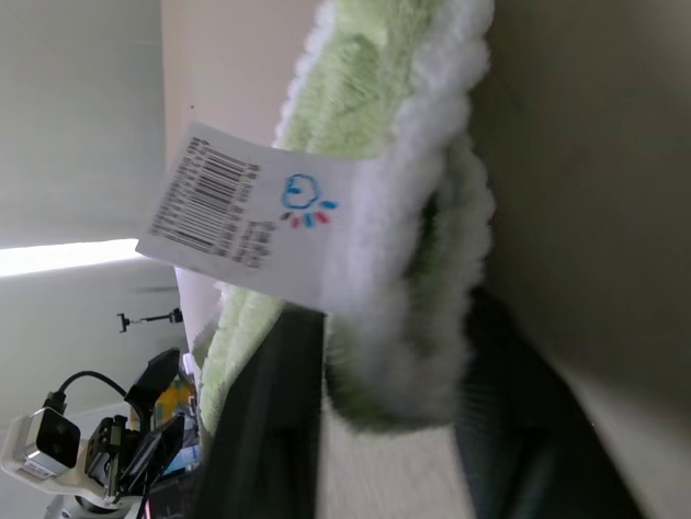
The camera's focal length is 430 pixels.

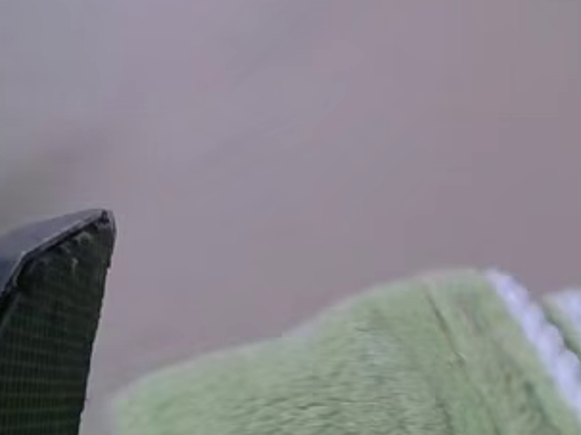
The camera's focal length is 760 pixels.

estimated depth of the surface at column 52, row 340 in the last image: 8.0 centimeters
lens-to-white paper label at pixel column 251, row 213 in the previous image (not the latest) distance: 8.5 centimeters
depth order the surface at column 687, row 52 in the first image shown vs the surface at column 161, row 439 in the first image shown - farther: The surface at column 161, row 439 in the first image shown
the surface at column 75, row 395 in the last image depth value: 8.8 centimeters
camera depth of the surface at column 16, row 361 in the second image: 7.1 centimeters
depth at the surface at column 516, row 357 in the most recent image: 20.6 centimeters
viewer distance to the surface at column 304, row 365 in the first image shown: 6.3 centimeters
